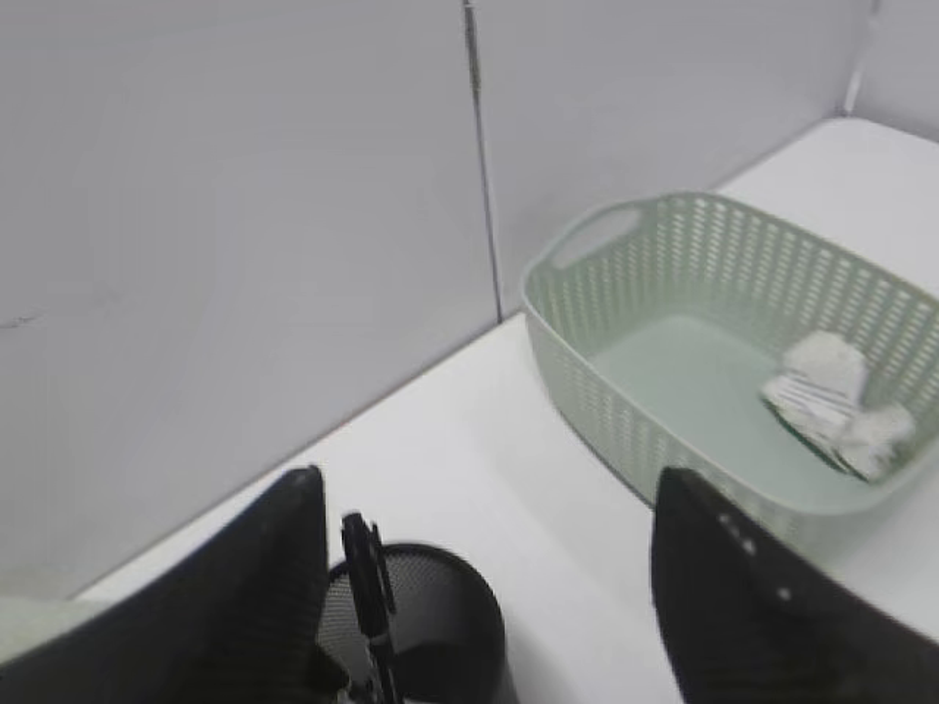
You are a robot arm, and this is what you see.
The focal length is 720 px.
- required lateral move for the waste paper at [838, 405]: right
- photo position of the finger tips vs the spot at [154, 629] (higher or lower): higher
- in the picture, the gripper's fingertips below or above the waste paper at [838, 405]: below
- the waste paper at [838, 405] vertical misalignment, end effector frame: down: 10.4 centimeters
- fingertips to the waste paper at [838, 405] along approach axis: 25.2 centimeters
